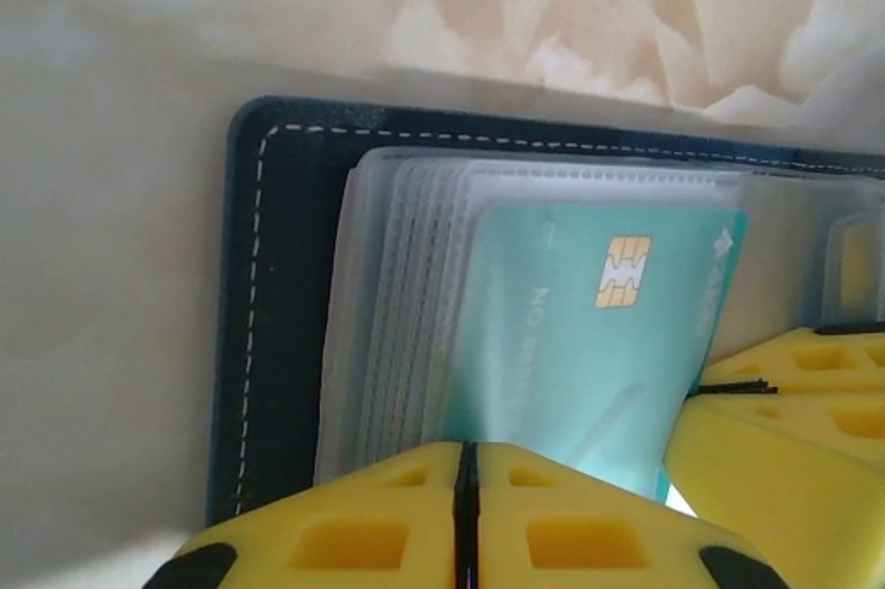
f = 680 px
In the gripper's forward direction, the gap from the tips to the teal-green credit card at 590,299 measures 12 mm.
Seen from the wrist camera, the card holder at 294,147 is offset from the fingertips by 20 mm to the left.
Compared with the fingertips, the teal-green credit card at 590,299 sits off to the side by 17 mm to the right.
